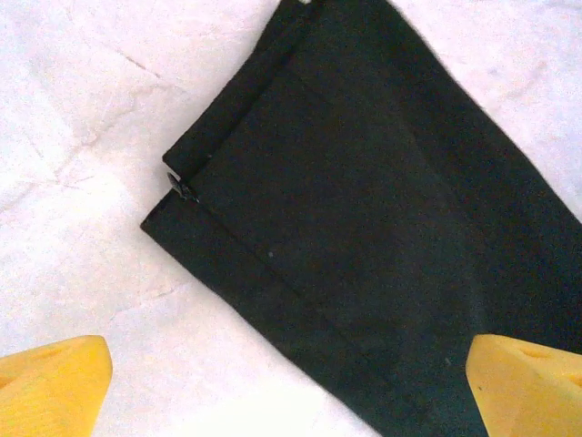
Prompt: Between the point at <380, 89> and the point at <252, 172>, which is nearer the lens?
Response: point at <252, 172>

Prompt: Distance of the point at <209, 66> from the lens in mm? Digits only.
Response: 192

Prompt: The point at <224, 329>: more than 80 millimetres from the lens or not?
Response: yep

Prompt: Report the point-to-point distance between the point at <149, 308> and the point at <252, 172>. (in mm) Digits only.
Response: 87

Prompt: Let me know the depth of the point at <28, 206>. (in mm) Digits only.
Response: 155

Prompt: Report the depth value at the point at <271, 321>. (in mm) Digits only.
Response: 197

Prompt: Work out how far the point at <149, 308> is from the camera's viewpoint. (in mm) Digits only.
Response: 175

